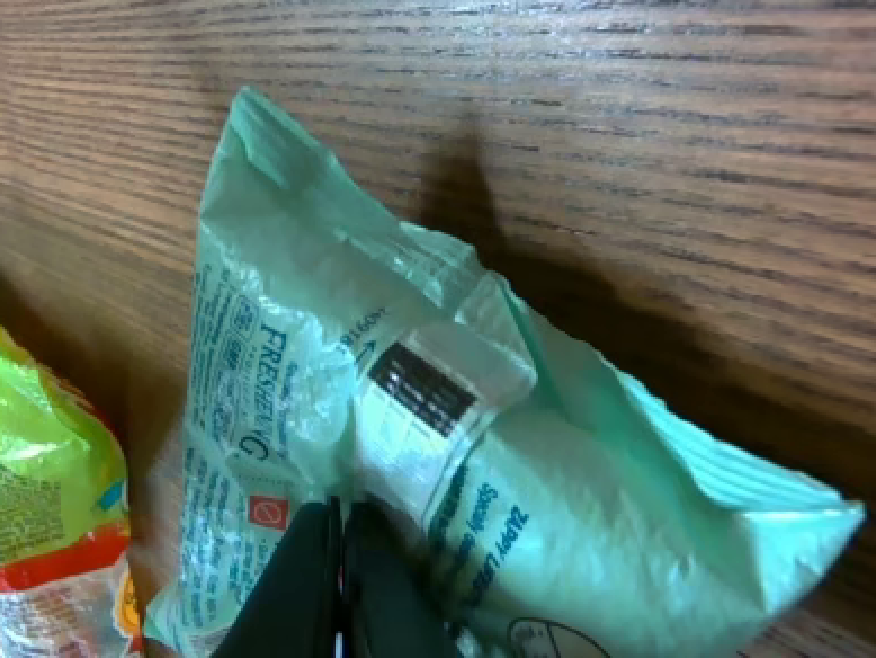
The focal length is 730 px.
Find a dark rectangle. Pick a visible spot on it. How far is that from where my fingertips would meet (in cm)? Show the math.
Where the fingertips would meet: pixel (340, 537), depth ≈ 9.5 cm
Dark rectangle: pixel (406, 375), depth ≈ 7.5 cm
Forward = object depth - fingertip depth = 7.5 - 9.5 = -2.0 cm
Right of the fingertips ≈ 0.7 cm
Down from the fingertips ≈ -2.4 cm
Total distance = √(forward² + right² + down²) = √((-2.0)² + 0.7² + (-2.4)²) = 3.2 cm
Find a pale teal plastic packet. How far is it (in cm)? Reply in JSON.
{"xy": [615, 541], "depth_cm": 6.5}
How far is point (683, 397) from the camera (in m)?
0.084
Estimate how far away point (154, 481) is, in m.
0.196
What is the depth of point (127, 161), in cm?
16.8
